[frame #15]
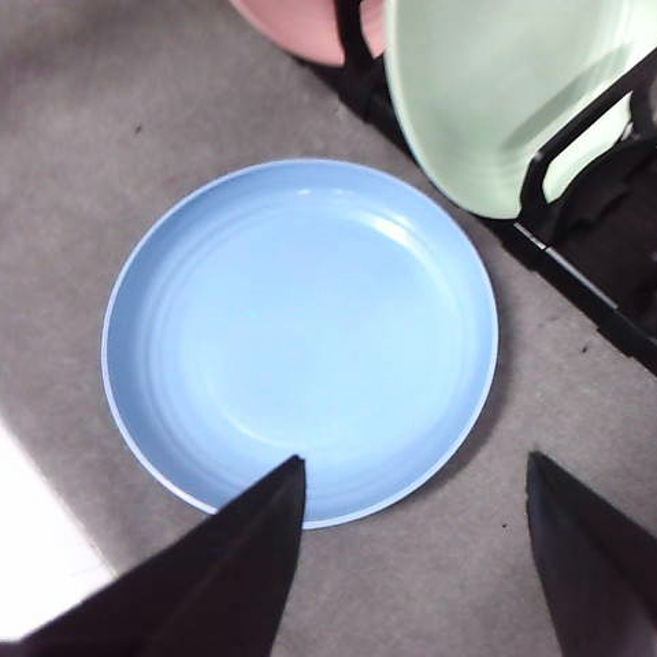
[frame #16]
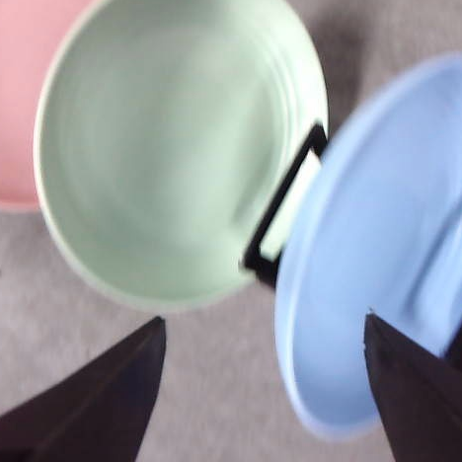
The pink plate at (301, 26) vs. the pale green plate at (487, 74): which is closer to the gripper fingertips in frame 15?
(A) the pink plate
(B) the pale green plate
(B)
